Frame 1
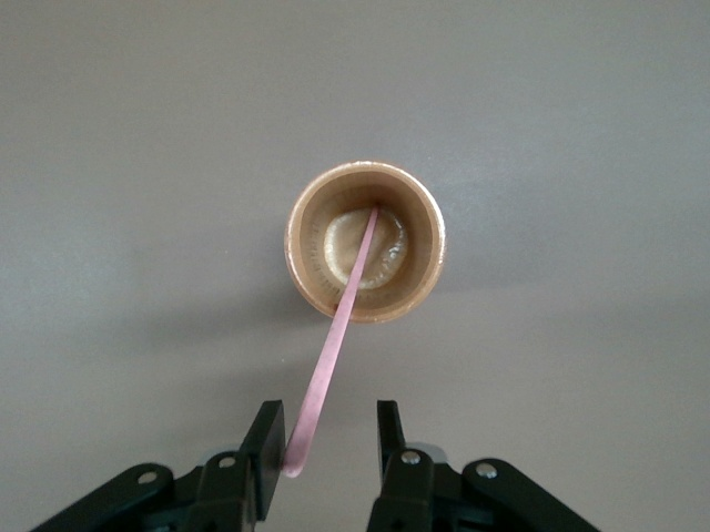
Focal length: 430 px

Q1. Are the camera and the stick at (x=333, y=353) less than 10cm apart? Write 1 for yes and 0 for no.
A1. 0

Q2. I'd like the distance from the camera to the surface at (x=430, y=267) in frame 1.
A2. About 21.4cm.

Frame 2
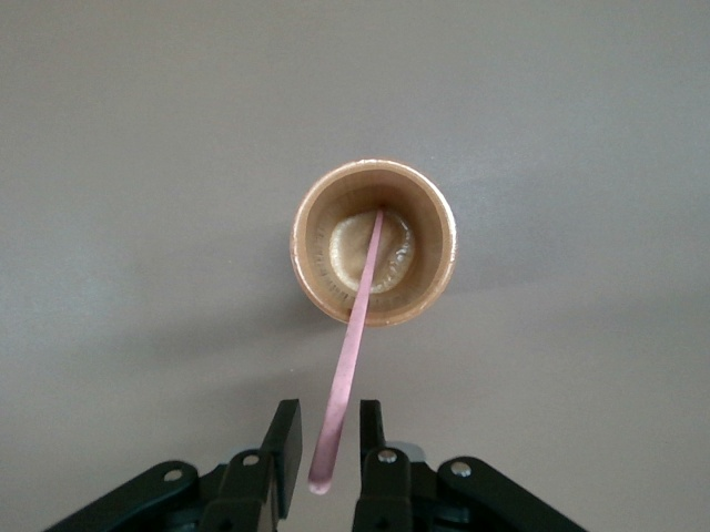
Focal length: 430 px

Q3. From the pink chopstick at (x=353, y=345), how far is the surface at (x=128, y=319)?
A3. About 23.4cm.

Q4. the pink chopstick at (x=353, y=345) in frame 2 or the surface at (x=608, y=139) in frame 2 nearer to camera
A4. The pink chopstick at (x=353, y=345) in frame 2.

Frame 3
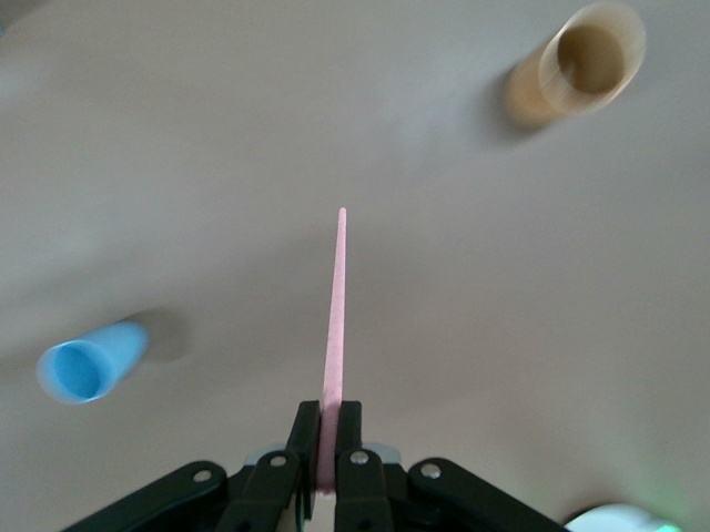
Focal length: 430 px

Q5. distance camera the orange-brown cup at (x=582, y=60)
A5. About 47.3cm.

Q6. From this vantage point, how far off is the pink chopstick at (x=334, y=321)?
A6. About 20.1cm.

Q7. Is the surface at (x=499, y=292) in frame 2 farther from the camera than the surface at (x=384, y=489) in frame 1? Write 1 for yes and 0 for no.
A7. 1

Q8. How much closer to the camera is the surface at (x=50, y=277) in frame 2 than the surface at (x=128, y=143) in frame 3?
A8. 21.0cm.

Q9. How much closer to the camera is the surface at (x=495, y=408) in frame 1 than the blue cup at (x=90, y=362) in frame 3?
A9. 22.2cm.

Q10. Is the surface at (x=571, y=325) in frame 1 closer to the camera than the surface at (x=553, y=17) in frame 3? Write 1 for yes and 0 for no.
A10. 1

